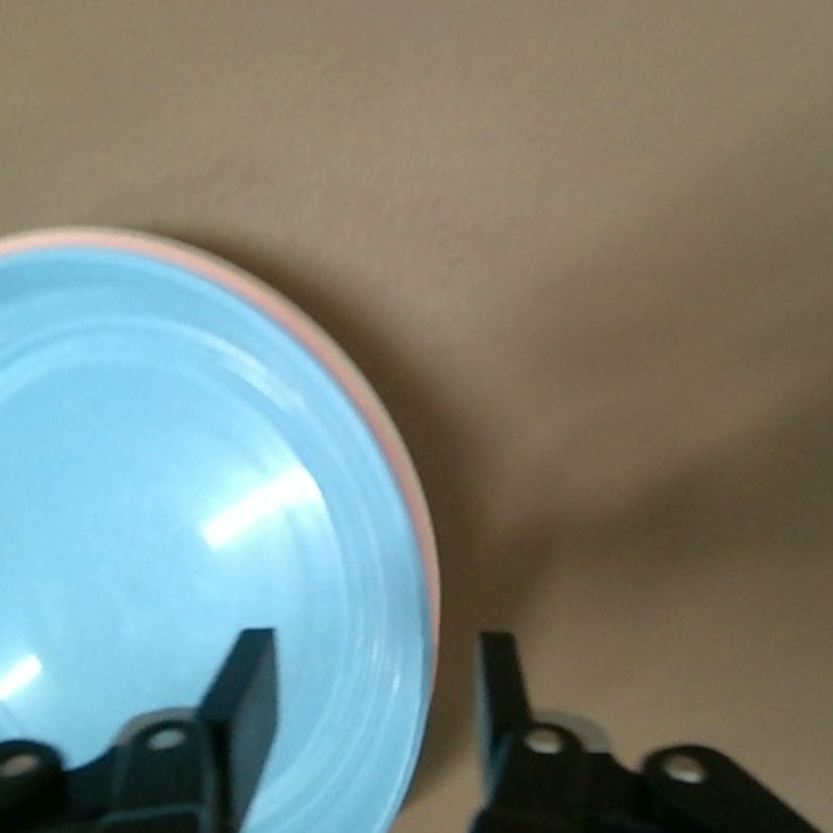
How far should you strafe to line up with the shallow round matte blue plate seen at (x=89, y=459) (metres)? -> 0.095 metres left, more or less.
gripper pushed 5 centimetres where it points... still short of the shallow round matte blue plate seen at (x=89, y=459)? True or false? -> true
